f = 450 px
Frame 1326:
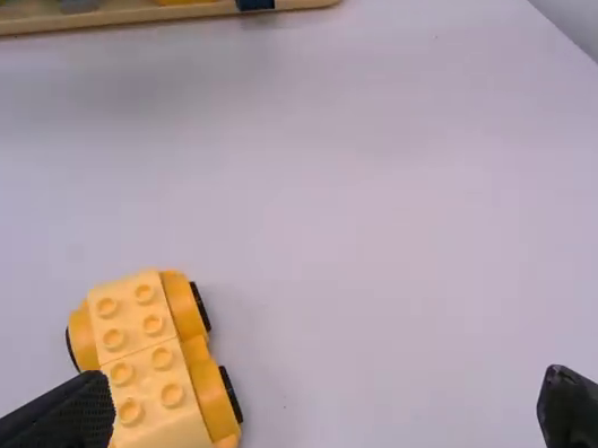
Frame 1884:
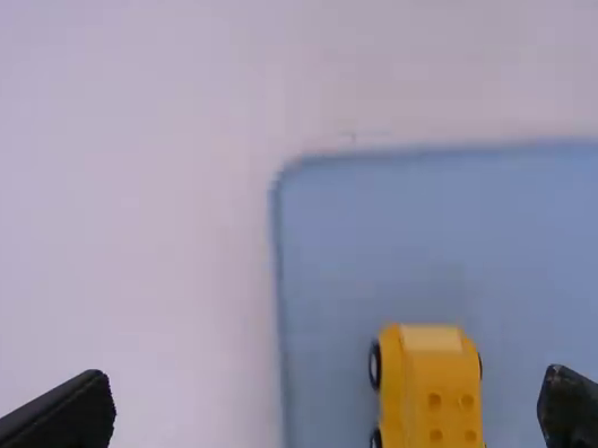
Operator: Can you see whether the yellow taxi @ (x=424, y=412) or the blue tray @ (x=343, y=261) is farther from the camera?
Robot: the blue tray
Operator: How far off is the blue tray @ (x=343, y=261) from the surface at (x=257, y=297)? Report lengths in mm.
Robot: 58 mm
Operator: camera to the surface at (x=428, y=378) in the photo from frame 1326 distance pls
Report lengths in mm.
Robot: 215 mm
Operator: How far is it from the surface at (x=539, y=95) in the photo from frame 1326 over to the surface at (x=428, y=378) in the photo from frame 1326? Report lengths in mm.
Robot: 270 mm
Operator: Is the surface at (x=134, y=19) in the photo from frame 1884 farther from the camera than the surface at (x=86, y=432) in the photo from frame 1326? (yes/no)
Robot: yes
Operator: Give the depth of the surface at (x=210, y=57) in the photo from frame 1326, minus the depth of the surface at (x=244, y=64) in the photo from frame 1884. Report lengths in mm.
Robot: 59 mm
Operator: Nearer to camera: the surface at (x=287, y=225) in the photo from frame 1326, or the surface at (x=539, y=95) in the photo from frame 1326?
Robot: the surface at (x=287, y=225) in the photo from frame 1326
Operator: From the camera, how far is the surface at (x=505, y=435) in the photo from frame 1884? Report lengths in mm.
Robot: 248 mm
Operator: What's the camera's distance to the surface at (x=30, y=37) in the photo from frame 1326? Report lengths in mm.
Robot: 398 mm
